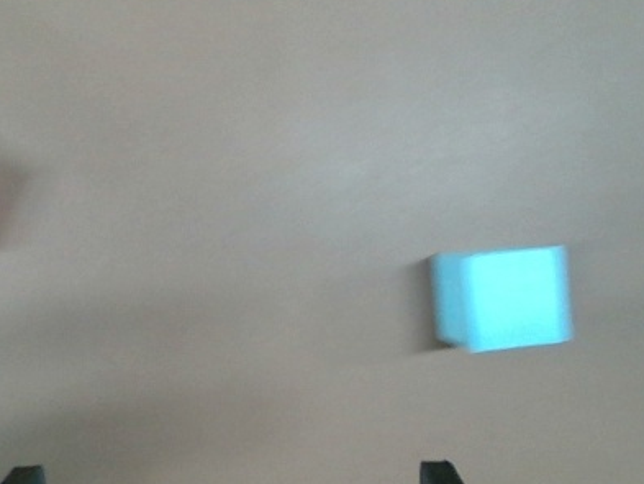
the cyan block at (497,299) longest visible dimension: 0.085 meters.
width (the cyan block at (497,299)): 0.059 meters.
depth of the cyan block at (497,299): 0.384 meters.
